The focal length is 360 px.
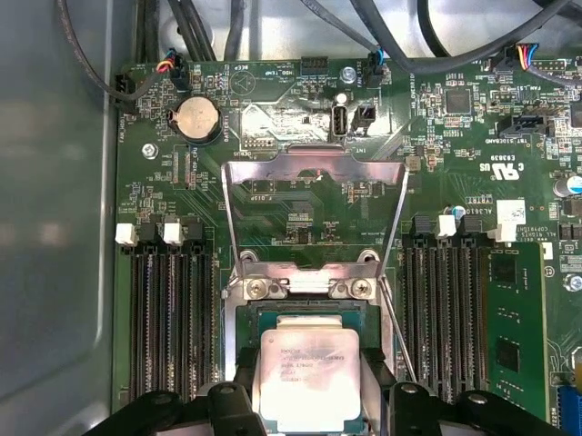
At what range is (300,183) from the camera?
6.63 inches

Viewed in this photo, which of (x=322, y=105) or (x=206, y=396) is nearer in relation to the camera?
(x=206, y=396)

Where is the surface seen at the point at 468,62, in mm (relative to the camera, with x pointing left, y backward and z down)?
(-82, -163, -73)

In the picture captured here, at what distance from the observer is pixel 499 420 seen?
9.4 centimetres

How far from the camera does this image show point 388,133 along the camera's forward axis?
6.66 inches

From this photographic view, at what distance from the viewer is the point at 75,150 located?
144 mm

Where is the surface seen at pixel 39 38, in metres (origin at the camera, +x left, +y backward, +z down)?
(0.086, -0.123, -0.063)

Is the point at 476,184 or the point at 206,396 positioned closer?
the point at 206,396

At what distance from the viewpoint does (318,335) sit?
15.7 centimetres

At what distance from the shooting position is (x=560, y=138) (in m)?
0.167

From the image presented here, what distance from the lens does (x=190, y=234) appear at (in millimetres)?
153

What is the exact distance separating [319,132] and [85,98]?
10.2 cm

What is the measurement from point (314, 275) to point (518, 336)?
8.3cm

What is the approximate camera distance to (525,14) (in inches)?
7.29

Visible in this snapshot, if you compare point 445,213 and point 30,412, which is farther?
point 445,213

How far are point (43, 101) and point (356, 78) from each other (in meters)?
0.130

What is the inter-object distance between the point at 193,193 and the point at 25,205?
67 mm
